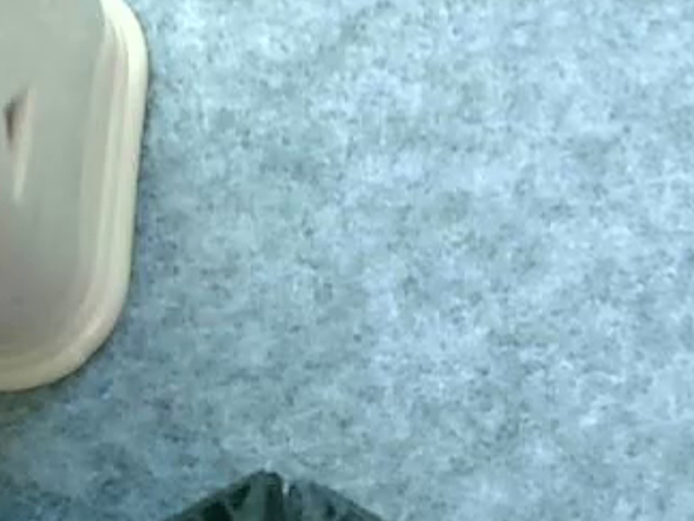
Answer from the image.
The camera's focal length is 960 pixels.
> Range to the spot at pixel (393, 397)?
15.4 cm
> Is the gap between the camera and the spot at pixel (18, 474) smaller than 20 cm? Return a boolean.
true
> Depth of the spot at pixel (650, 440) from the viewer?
15.2 cm
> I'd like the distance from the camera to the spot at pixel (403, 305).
15.9 cm
